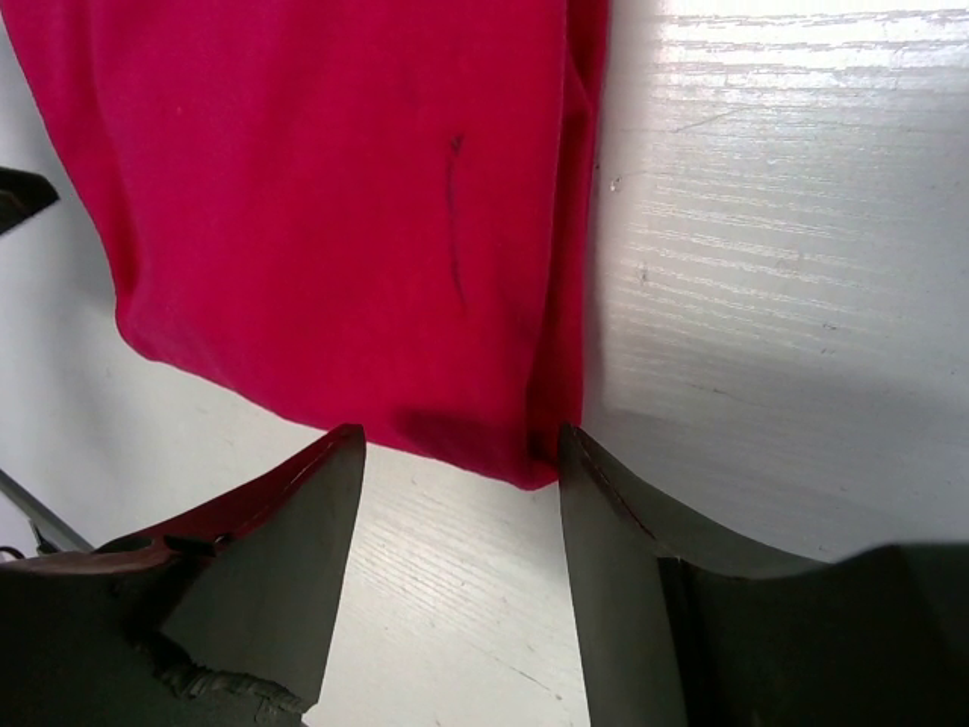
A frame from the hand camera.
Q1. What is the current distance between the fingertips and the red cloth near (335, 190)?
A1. 7.1 centimetres

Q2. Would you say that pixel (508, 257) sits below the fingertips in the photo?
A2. no

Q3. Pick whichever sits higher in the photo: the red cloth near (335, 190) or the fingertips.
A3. the red cloth near (335, 190)

